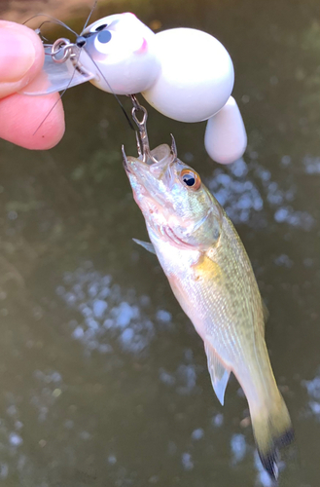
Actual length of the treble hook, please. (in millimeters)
21 millimetres
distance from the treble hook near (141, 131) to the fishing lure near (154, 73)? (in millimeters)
18 millimetres
